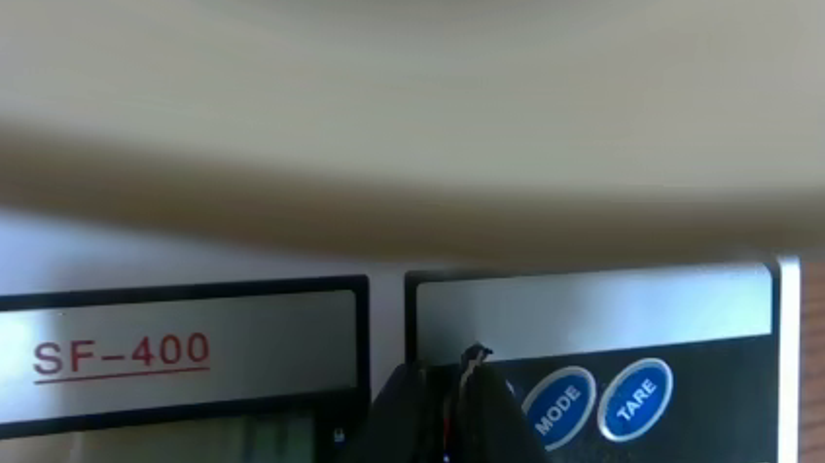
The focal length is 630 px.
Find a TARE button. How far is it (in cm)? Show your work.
Pixel: (639, 397)
Endpoints: (602, 433), (668, 367)
Size in the image = √((668 - 602)² + (433 - 367)²) = 93 px
Real size ≈ 1.6 cm
Distance from the camera = focal length · real size / size in the image = 630 · 1.6 / 93 = 10.8 cm
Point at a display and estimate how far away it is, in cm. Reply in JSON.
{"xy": [94, 450], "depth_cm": 8.6}
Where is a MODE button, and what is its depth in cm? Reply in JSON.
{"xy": [557, 403], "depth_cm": 10.3}
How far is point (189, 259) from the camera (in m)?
0.09
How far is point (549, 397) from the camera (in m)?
0.10
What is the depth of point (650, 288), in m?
0.11
